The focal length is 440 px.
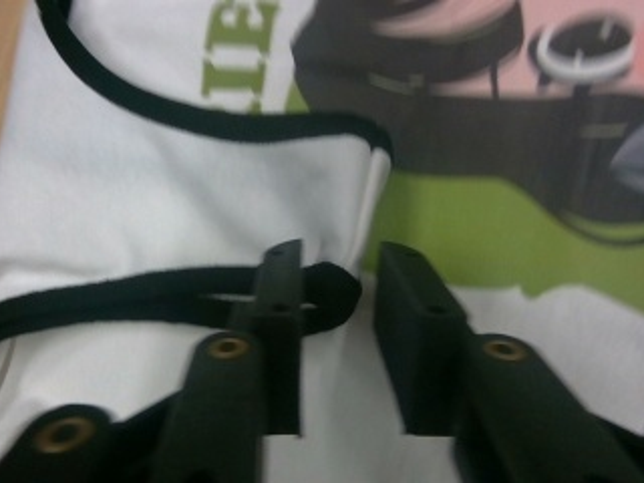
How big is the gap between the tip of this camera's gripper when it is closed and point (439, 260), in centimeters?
2.7

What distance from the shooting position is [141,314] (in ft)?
0.398

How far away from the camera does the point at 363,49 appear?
0.130m

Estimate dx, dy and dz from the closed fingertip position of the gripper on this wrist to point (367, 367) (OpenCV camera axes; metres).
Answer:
(0.006, 0.021, -0.016)

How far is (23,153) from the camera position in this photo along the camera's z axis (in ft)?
0.467

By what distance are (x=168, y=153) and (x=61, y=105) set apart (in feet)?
0.162

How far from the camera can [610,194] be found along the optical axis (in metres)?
0.107

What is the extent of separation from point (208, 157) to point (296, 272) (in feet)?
0.174

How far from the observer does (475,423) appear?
2.33 inches

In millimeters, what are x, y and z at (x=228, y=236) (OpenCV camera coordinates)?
(-26, -1, 118)

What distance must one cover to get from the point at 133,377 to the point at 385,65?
11.8cm

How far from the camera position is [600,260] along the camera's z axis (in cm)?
10.5

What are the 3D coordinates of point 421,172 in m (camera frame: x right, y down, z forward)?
(0.027, -0.019, 0.120)

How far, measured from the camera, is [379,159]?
0.396ft

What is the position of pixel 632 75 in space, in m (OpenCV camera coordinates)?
(0.075, -0.040, 0.110)

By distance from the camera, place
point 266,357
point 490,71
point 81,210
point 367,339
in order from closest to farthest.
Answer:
1. point 266,357
2. point 367,339
3. point 490,71
4. point 81,210

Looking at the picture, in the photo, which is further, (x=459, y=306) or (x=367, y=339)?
(x=367, y=339)

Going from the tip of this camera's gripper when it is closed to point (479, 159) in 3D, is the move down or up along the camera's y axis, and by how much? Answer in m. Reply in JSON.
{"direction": "up", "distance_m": 0.028}

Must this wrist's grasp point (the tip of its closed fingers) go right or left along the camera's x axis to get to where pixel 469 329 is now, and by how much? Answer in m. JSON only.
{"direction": "right", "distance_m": 0.020}

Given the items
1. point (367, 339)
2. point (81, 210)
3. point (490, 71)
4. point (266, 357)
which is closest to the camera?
point (266, 357)

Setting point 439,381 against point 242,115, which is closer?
point 439,381

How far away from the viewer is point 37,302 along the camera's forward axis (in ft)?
0.413

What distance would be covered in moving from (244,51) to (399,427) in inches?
4.72

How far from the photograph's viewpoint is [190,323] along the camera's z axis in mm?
117

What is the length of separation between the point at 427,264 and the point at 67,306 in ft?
0.341

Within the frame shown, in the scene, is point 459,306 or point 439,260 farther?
point 439,260

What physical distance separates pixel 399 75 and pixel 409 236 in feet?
0.154
